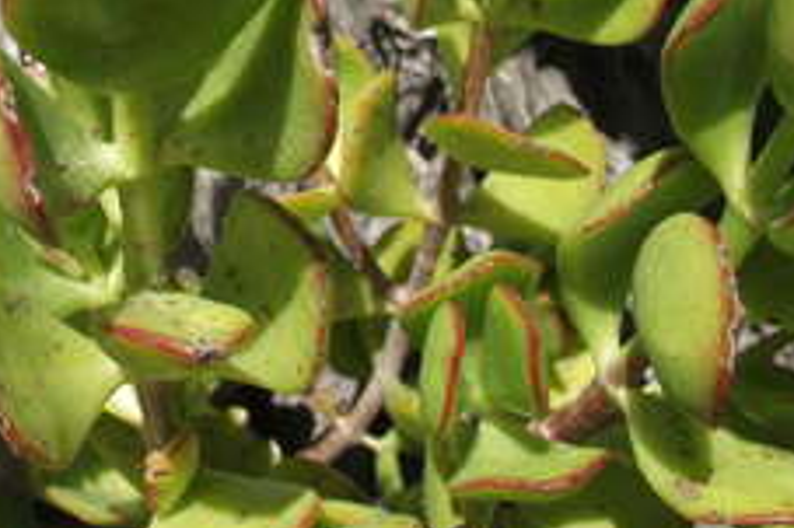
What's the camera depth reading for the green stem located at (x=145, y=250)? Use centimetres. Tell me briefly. About 33.4 cm from the camera.
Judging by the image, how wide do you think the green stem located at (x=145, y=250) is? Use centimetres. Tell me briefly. Just about 0.7 cm.
